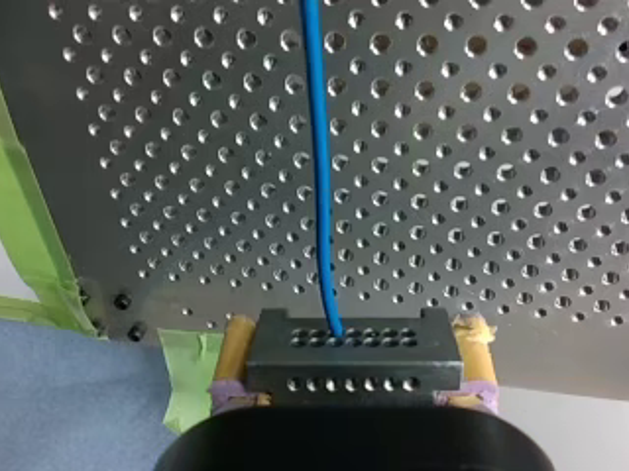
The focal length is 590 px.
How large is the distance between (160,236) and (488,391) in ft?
0.912

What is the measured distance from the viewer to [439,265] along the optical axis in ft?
1.056

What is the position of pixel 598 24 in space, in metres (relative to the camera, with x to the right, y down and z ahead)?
(0.112, -0.083, 0.230)

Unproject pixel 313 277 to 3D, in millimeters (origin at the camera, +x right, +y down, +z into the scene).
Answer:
(-1, 25, 352)

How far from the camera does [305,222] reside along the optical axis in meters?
0.328

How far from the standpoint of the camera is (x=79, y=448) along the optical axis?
1.748 ft

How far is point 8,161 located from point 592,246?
1.043ft

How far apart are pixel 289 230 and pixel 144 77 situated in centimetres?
10.6

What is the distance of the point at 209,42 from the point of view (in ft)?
0.898

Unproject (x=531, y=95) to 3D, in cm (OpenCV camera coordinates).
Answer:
(9.4, -6.1, 25.4)

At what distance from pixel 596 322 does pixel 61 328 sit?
14.47 inches

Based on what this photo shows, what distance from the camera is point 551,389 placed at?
0.361m

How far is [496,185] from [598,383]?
0.510 ft

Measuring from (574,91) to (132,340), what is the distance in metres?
0.316

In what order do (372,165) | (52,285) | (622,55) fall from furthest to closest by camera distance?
(52,285), (372,165), (622,55)

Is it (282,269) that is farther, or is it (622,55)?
(282,269)

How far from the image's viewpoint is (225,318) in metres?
0.386

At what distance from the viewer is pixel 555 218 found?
287 millimetres

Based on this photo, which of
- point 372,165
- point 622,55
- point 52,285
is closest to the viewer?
point 622,55

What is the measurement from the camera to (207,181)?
321mm

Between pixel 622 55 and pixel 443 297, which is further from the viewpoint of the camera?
pixel 443 297

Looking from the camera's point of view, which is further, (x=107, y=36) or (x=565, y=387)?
(x=565, y=387)

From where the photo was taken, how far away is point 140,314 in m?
0.400
